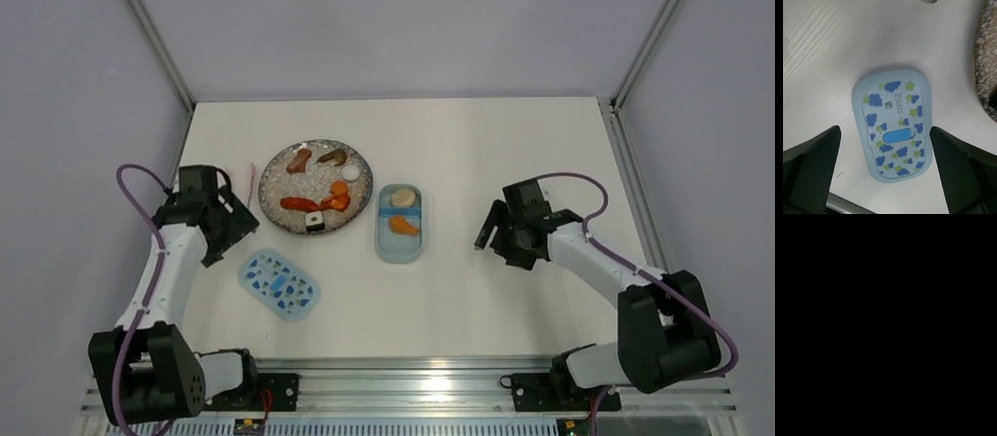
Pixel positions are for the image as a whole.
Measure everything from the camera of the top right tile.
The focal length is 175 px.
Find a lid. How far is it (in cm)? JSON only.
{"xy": [895, 122], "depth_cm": 23.6}
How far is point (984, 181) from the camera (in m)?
0.069
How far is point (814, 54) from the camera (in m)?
0.190
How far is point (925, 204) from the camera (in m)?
0.339
